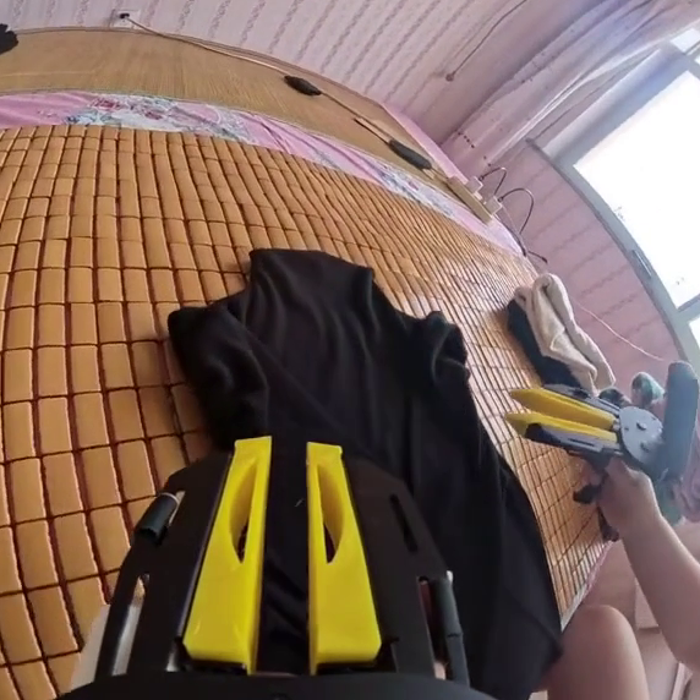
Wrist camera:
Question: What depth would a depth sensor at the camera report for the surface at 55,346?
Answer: Roughly 18.8 cm

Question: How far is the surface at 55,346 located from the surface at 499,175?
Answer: Roughly 208.7 cm

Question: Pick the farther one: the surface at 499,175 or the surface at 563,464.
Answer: The surface at 499,175

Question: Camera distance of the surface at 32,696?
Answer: Roughly 6.1 cm

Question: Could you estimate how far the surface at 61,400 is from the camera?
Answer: Roughly 17.2 cm

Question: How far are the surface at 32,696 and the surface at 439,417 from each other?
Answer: Roughly 41.1 cm

